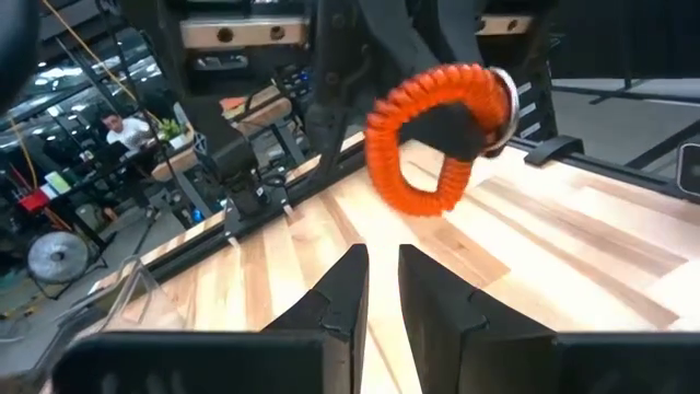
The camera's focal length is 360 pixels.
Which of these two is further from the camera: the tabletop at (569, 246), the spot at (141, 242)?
spot at (141, 242)
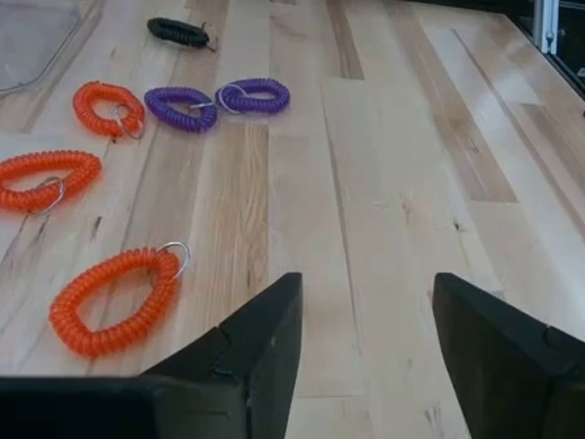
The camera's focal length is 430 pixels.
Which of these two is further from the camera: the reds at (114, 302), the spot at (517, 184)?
spot at (517, 184)
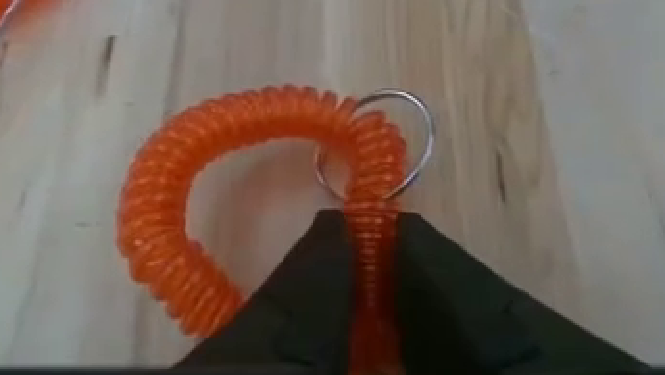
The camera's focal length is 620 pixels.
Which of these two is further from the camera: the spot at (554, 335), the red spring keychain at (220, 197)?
red spring keychain at (220, 197)
